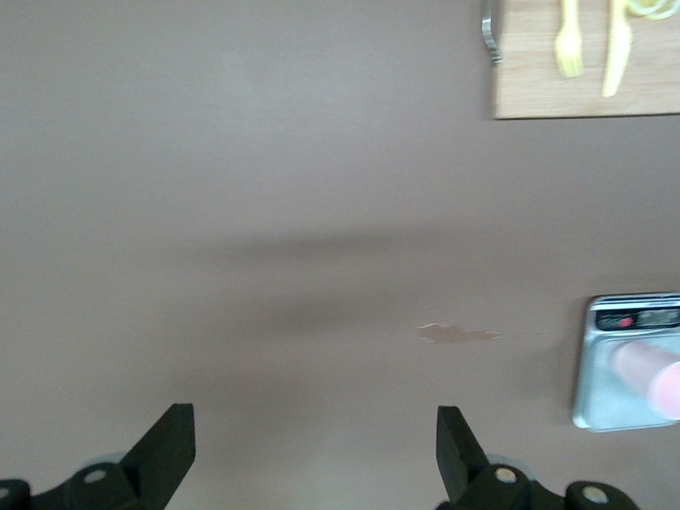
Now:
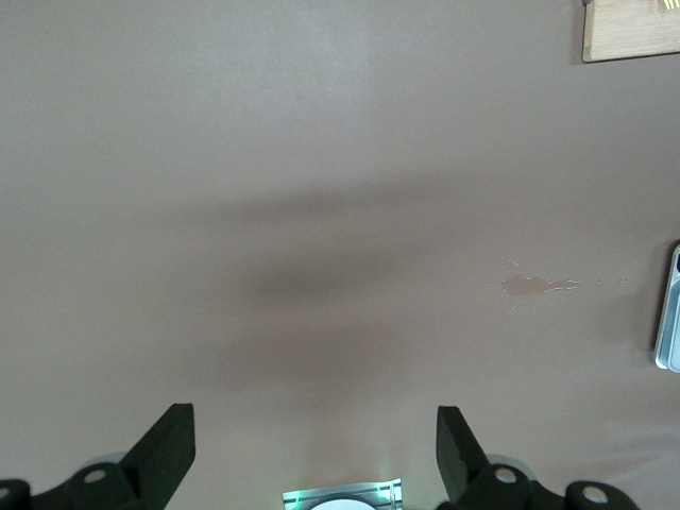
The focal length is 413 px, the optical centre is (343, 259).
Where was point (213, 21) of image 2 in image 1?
[129, 56]
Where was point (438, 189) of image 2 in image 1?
[351, 231]
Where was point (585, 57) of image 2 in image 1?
[493, 115]
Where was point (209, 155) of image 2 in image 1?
[120, 184]
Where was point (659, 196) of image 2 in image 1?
[572, 251]
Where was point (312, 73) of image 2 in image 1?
[226, 112]
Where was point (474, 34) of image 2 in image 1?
[386, 85]
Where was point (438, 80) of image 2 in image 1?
[351, 126]
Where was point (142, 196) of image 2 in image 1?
[49, 219]
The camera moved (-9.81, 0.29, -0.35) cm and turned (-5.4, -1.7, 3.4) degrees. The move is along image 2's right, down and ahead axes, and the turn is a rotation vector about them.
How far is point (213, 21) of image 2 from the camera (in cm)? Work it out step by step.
In image 1: (129, 56)
Lens distortion: small
Corrected for the turn = (129, 56) rotated by (5.4, 1.7, -3.4) degrees = (121, 22)
Disparity in x = 121 - 213 = -92 px
Pixels from centre = 121 - 343 = -222 px
Depth = (focal length × move right - pixels from centre × move ahead) / disparity = (413 × (-9.81) - (-222) × (-0.35)) / (-92) = (-4051.53 - 77.7) / (-92) = -4129.23 / (-92) = 44.9 cm
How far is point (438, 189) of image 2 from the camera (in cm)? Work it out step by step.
In image 1: (351, 231)
Lens distortion: small
Corrected for the turn = (351, 231) rotated by (5.4, 1.7, -3.4) degrees = (361, 191)
Disparity in x = 361 - 438 = -77 px
Pixels from centre = 361 - 343 = 18 px
Depth = (focal length × move right - pixels from centre × move ahead) / disparity = (413 × (-9.81) - 18 × (-0.35)) / (-77) = (-4051.53 - (-6.3)) / (-77) = -4045.23 / (-77) = 52.5 cm
